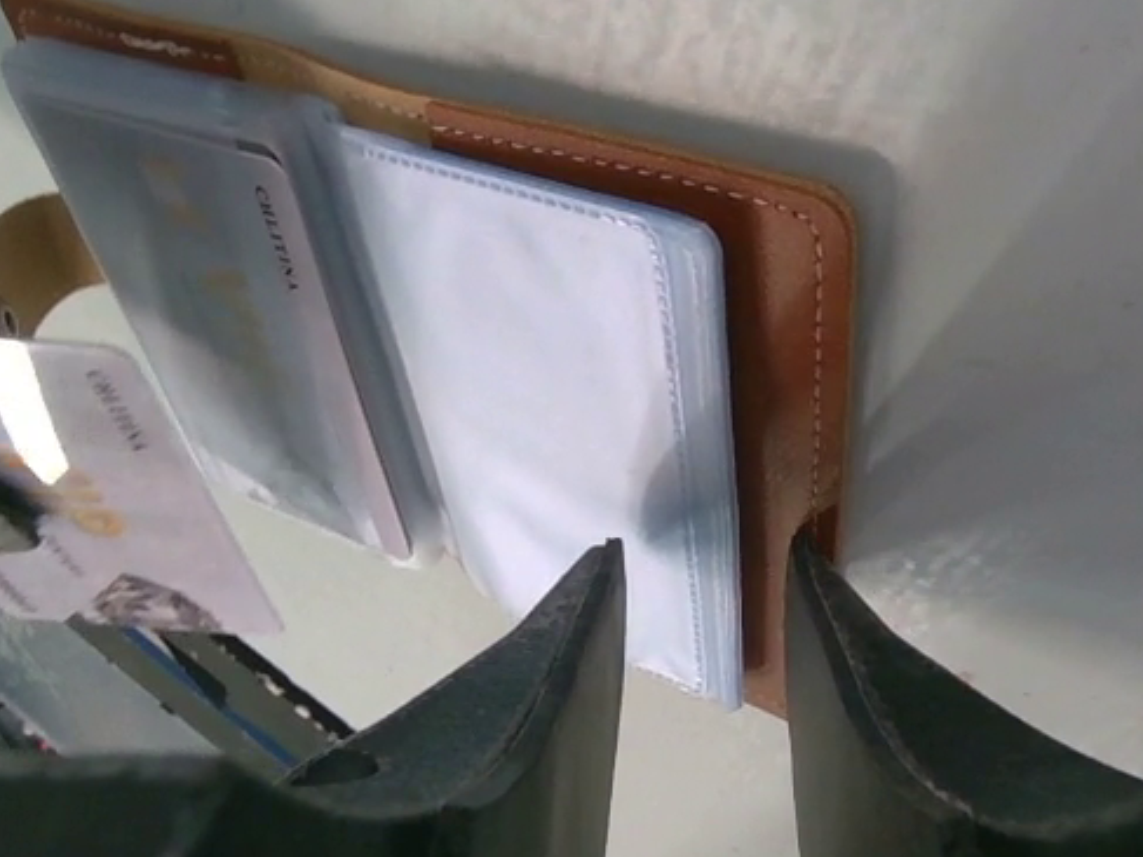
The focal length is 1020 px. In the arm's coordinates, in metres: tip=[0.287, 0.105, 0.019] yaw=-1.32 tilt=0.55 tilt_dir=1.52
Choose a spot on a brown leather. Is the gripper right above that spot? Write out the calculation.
Brown leather: pixel (775, 214)
Going straight down, the gripper lands at: (707, 557)
Offset right in the picture ≈ 0.007 m
Offset up in the picture ≈ 0.057 m
Picture right, in the arm's axes = (cos(yaw), sin(yaw)) = (cos(-1.32), sin(-1.32)) = (0.248, -0.969)
Picture up, in the arm's axes = (-sin(yaw), cos(yaw)) = (0.969, 0.248)
Move = offset right × picture right + offset up × picture up = 0.007 × (0.248, -0.969) + 0.057 × (0.969, 0.248) = (0.057, 0.007) m
Target = tip + move = (0.287, 0.105) + (0.057, 0.007) = (0.344, 0.112) m
Length of the move = √(0.057² + 0.007²) = 0.057 m
Lined up (within 0.02 m)? 0.057 ≥ 0.02, so no
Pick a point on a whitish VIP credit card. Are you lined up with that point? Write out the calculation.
Whitish VIP credit card: pixel (29, 412)
Going straight down, the gripper lands at: (707, 557)
Offset right in the picture ≈ -0.089 m
Offset up in the picture ≈ 0.021 m
Picture right, in the arm's axes = (cos(yaw), sin(yaw)) = (cos(-1.32), sin(-1.32)) = (0.248, -0.969)
Picture up, in the arm's axes = (-sin(yaw), cos(yaw)) = (0.969, 0.248)
Move = offset right × picture right + offset up × picture up = -0.089 × (0.248, -0.969) + 0.021 × (0.969, 0.248) = (-0.002, 0.091) m
Target = tip + move = (0.287, 0.105) + (-0.002, 0.091) = (0.285, 0.196) m
Length of the move = √((-0.002)² + 0.091²) = 0.091 m
Lined up (within 0.02 m)? 0.091 ≥ 0.02, so no
